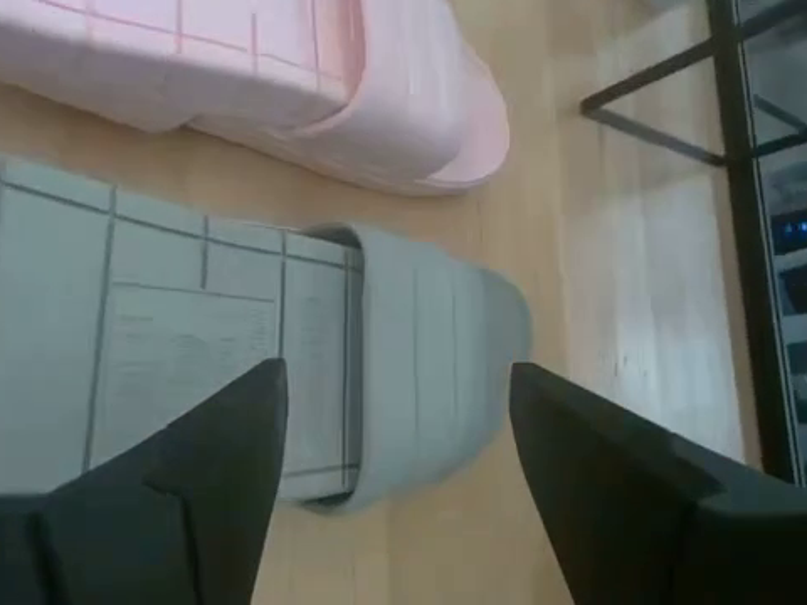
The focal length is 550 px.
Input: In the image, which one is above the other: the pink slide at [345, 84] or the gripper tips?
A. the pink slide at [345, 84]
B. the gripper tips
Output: A. the pink slide at [345, 84]
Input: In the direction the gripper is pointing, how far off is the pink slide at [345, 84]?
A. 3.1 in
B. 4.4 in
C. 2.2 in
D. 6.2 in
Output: B. 4.4 in
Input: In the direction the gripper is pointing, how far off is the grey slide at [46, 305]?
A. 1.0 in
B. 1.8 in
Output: A. 1.0 in
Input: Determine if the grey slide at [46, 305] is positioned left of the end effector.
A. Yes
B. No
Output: A. Yes
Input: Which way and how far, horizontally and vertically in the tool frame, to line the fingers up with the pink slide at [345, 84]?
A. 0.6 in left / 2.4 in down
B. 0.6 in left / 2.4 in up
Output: B. 0.6 in left / 2.4 in up
